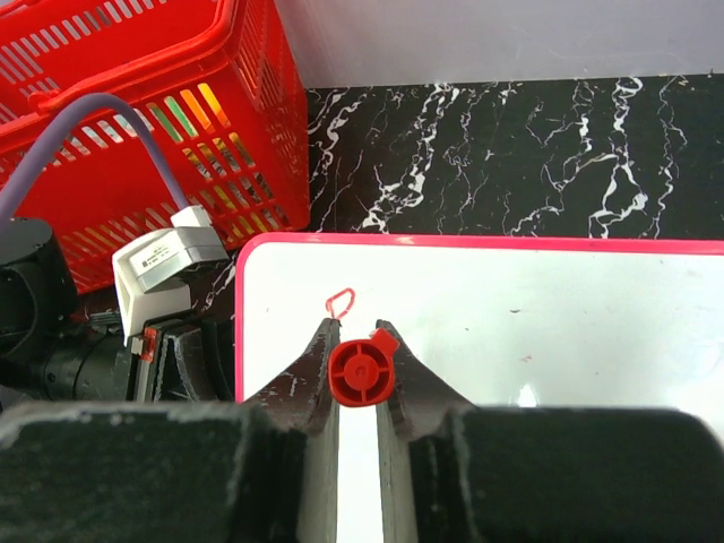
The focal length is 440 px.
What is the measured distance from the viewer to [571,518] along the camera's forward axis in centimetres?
2.9

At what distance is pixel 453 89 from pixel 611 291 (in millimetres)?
461

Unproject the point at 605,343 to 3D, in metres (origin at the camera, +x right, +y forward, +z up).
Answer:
(0.103, 0.188, -0.029)

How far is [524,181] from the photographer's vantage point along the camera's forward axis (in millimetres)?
457

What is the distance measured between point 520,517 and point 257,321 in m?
0.24

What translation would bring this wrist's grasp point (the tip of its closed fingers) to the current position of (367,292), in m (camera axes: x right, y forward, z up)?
(0.002, 0.081, 0.011)

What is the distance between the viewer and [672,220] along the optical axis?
1.262 feet

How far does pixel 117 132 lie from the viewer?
1.189ft

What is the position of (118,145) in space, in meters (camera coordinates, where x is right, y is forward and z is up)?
(-0.210, 0.371, 0.111)

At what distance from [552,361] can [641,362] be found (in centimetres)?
3.5

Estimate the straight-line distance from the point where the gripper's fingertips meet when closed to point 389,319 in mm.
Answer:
78

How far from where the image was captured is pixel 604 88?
19.46 inches

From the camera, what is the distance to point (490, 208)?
45.2 centimetres

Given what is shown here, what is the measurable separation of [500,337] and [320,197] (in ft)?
1.23

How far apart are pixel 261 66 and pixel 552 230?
0.32m

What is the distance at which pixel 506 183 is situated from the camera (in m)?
0.46

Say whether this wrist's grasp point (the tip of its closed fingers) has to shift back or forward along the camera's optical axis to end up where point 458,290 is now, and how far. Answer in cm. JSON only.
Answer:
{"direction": "forward", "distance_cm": 6.2}

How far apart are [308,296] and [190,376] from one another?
8.6 cm

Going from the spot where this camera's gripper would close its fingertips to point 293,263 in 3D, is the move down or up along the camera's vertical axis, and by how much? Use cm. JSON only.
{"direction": "up", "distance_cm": 2.7}

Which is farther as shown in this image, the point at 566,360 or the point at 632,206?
the point at 632,206

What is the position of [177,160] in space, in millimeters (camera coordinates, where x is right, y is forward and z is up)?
(-170, 394, 104)

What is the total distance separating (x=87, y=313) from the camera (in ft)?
1.79

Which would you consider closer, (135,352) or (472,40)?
(135,352)

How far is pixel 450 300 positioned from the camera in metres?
0.21

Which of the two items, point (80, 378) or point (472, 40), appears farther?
point (472, 40)

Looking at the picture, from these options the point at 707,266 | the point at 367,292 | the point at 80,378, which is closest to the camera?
the point at 707,266

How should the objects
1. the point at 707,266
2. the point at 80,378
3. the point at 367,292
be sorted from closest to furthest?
1. the point at 707,266
2. the point at 367,292
3. the point at 80,378
